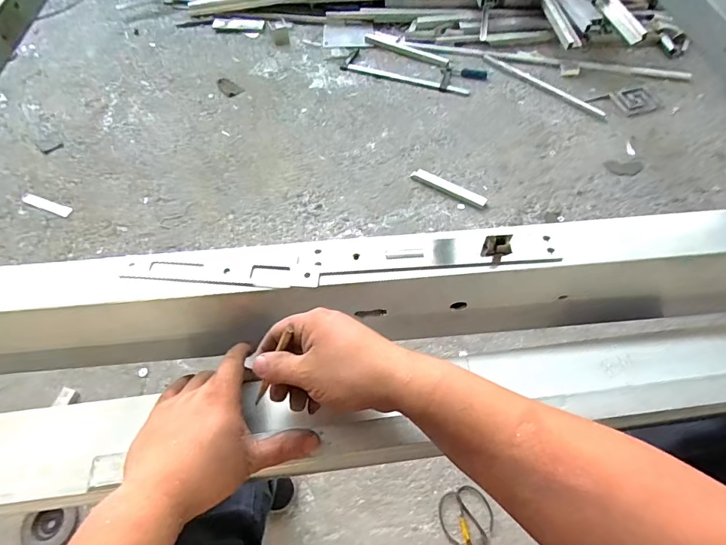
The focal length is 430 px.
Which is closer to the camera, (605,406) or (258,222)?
(605,406)

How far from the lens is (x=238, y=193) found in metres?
1.27

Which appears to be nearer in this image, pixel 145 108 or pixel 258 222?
pixel 258 222

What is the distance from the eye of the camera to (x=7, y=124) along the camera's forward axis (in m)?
1.52

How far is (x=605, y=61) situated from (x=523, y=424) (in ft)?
6.86

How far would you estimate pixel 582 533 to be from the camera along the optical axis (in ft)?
0.81

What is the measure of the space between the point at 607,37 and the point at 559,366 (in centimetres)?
191.4

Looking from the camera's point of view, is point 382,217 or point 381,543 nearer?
point 381,543

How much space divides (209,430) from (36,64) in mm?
2071

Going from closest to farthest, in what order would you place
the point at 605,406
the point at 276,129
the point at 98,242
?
the point at 605,406
the point at 98,242
the point at 276,129

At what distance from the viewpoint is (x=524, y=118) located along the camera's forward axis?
1.50 m

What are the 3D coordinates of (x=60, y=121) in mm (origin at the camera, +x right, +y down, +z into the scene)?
(-1086, -542, 1541)

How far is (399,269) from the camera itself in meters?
0.41

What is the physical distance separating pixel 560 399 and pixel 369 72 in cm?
159.3

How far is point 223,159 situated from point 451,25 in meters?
1.18

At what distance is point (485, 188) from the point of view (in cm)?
128.5

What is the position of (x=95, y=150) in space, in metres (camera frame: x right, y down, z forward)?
(-0.897, -0.407, 1.437)

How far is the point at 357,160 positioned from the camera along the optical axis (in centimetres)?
136.4

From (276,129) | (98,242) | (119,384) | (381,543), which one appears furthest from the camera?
(276,129)

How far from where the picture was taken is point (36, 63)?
1.73 m

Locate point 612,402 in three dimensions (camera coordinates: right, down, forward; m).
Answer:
(0.216, 0.112, 0.372)

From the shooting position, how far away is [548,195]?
4.177 ft

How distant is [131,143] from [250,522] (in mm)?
1350
